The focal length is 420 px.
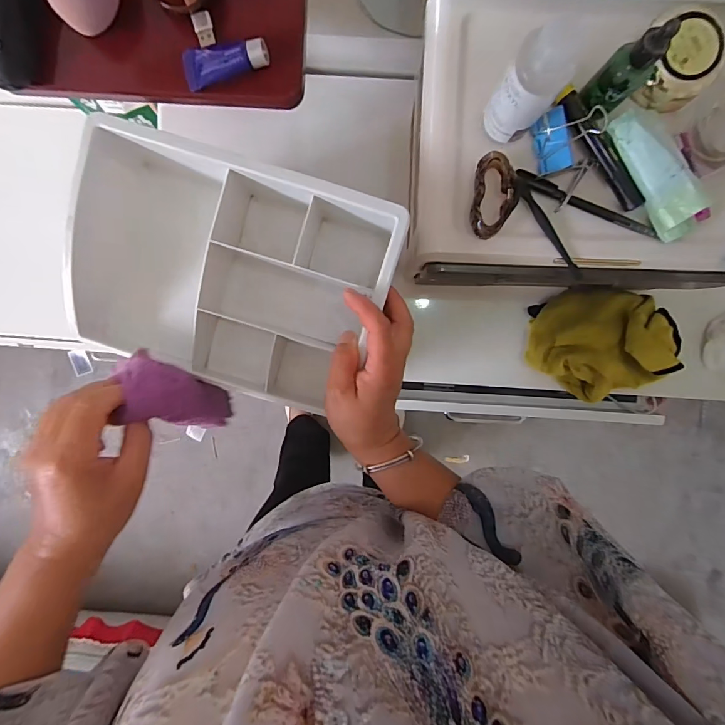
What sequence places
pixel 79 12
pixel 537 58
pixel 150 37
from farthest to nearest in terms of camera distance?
pixel 150 37 → pixel 79 12 → pixel 537 58

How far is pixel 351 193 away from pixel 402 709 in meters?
0.349

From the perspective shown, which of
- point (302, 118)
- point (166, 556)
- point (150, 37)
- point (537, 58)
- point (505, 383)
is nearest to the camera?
point (537, 58)

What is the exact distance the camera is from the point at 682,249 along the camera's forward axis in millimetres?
373

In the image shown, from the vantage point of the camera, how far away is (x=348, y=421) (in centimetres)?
35.4

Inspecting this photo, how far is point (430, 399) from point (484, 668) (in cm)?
48.3

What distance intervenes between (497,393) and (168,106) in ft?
2.010

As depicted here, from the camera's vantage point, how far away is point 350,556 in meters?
0.286

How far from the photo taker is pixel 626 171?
0.363m

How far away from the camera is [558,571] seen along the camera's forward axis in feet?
1.031

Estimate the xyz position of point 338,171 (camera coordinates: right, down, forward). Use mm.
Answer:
(-34, -267, 586)

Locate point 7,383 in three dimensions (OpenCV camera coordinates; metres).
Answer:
(-1.128, 0.068, 1.353)

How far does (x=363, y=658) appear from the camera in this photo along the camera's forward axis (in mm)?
226

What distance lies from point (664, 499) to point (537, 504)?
136.1 centimetres

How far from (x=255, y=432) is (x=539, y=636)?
4.055 ft

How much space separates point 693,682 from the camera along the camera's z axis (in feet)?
0.678

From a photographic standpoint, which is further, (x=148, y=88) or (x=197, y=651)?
(x=148, y=88)

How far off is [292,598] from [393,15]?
2.128 ft

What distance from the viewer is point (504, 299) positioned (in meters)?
0.582

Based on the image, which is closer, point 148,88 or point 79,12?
point 79,12

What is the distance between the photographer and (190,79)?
338 millimetres

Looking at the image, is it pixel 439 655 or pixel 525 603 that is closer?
pixel 439 655

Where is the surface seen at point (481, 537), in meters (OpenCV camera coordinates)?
(0.099, 0.145, 0.346)
